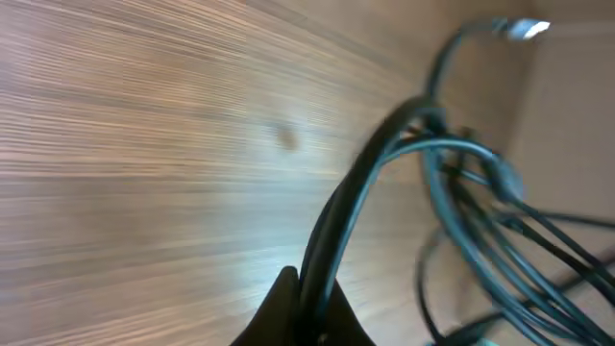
How far from the camera would you say the point at <260, 100> is? Give it in meters.
Answer: 0.300
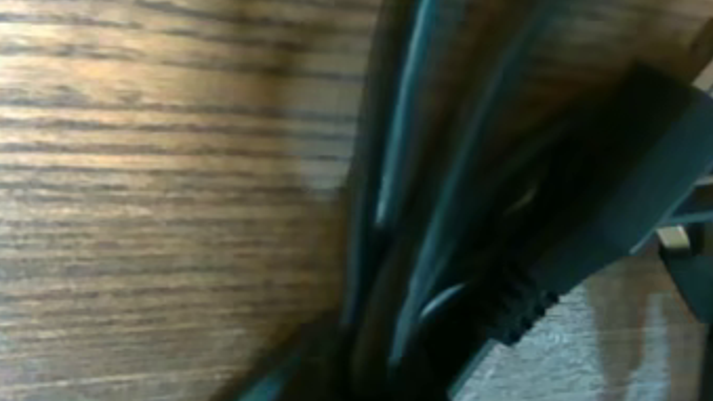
How far from the camera would you say the point at <629, 171> is? Give it in meters.
Answer: 0.093
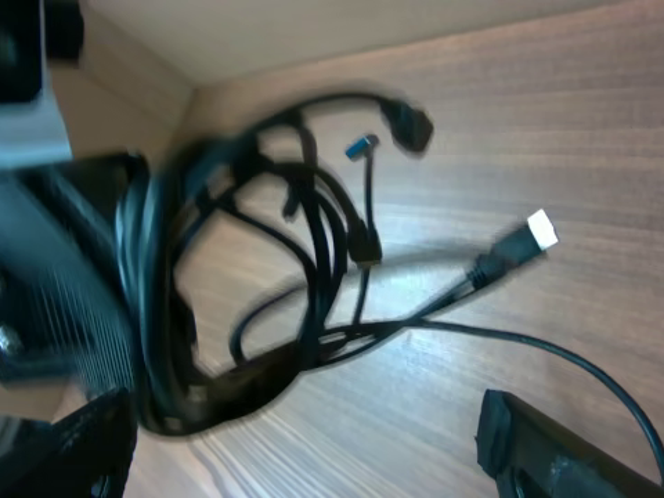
How far from the camera would you say the point at <536, 425> is? Give it in meters.
Answer: 0.077
